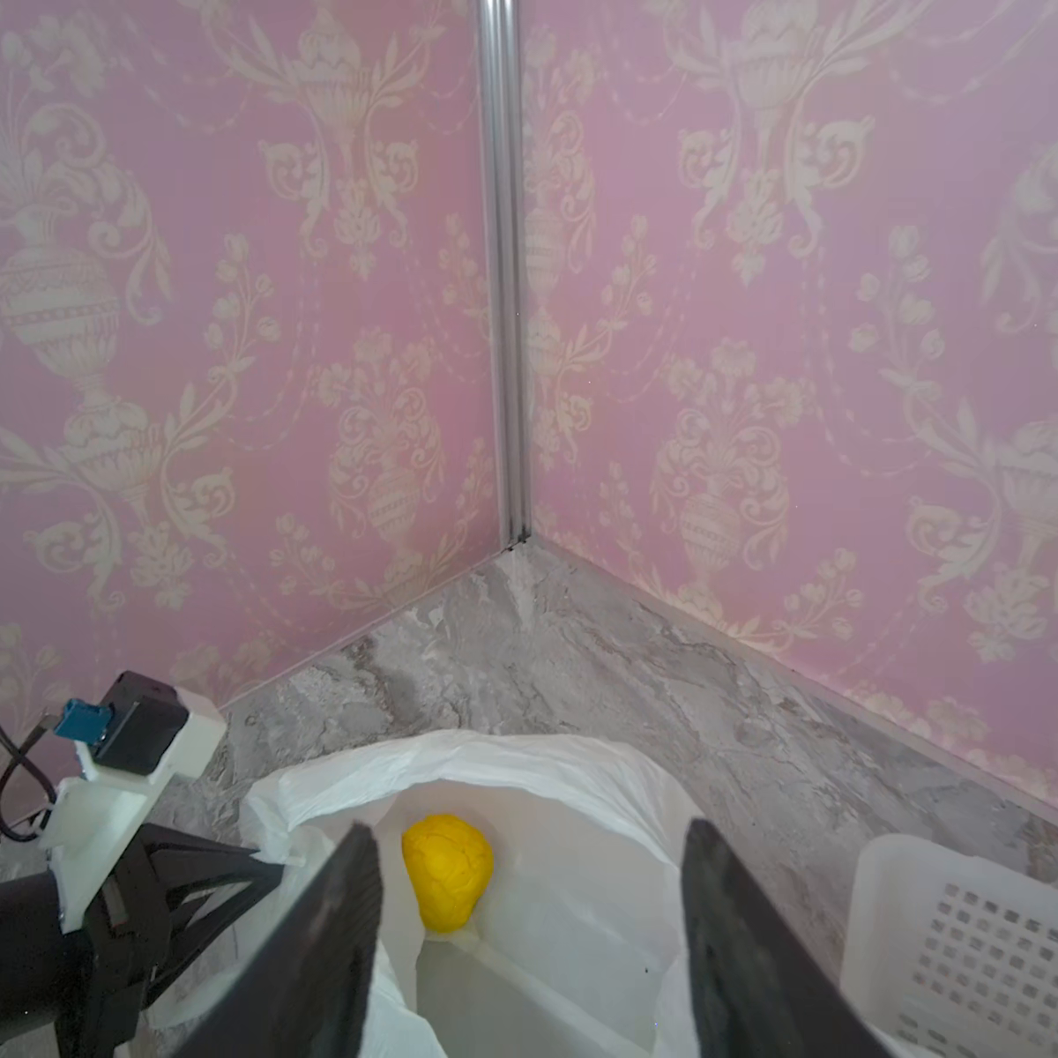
Give the depth of the basket relative to the camera. No need to be exact. -> 15 inches
